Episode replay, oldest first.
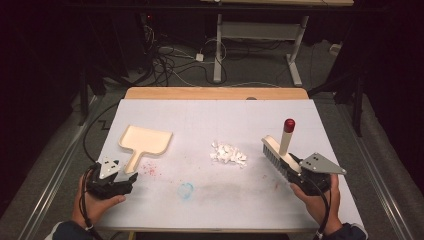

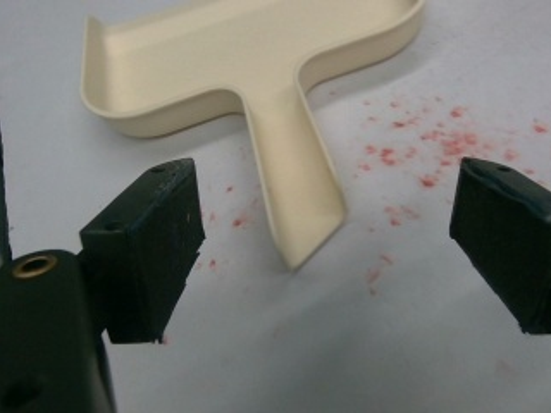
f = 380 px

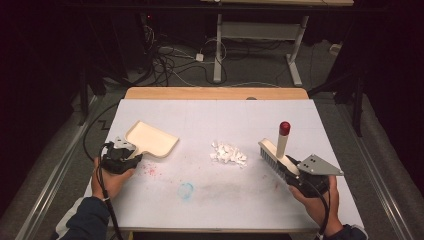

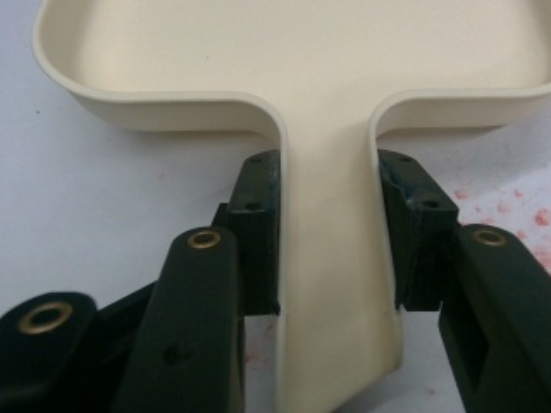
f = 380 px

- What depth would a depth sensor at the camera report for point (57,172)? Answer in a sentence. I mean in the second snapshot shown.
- The camera is 19.4cm from point (57,172).
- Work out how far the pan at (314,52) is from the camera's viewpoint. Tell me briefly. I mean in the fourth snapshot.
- 12.9cm, roughly.
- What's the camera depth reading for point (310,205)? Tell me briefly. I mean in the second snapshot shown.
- Looks like 15.0cm.
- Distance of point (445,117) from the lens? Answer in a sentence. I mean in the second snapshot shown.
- It's 15.3cm away.
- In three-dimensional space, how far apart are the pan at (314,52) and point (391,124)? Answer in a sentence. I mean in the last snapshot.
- That's roughly 4.2cm.
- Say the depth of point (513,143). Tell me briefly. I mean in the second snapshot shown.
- About 14.0cm from the camera.
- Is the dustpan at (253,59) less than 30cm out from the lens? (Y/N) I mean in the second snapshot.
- Y.
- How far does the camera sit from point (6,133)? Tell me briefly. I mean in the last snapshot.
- 15.2cm.
